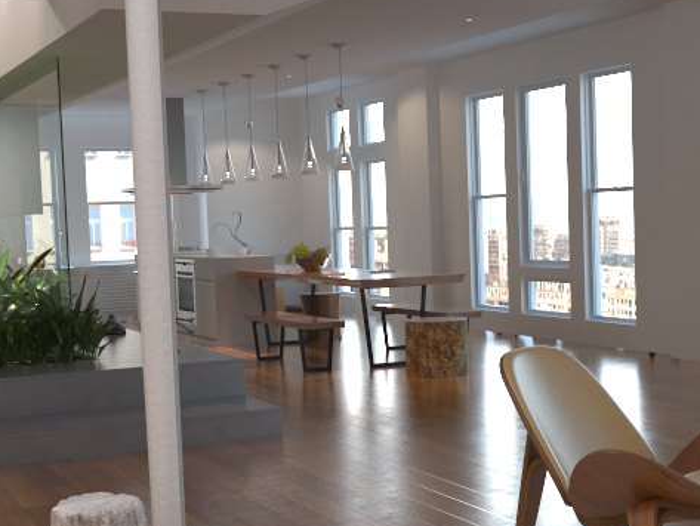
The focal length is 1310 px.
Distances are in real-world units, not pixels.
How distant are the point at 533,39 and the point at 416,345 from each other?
12.2 feet

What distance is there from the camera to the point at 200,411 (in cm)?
711

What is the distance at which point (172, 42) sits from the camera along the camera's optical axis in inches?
320

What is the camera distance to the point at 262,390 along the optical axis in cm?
906

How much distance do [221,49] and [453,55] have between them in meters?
3.09

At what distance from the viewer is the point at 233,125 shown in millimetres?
16939

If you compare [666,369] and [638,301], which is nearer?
[666,369]

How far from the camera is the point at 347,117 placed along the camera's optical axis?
52.7ft

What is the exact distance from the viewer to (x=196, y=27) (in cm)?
754

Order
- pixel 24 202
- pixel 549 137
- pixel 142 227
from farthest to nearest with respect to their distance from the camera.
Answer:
pixel 549 137 > pixel 24 202 > pixel 142 227

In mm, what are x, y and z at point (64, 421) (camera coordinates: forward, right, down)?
(6941, -1493, 831)

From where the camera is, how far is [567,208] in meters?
11.7

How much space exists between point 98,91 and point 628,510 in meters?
8.84

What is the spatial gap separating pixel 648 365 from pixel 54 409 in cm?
450

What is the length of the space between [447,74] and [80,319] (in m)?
6.12

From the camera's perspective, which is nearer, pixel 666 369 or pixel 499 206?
pixel 666 369

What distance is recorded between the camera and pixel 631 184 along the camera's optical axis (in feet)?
35.5

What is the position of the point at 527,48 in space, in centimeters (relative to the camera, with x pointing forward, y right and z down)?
(1202, 163, -196)

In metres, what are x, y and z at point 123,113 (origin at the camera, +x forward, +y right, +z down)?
(16.25, -2.75, -1.82)

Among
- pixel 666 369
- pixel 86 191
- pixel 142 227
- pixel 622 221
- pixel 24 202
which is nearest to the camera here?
pixel 142 227

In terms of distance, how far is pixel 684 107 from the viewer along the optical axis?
9764mm

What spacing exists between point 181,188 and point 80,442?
7.69m

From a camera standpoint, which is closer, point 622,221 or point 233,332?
point 622,221
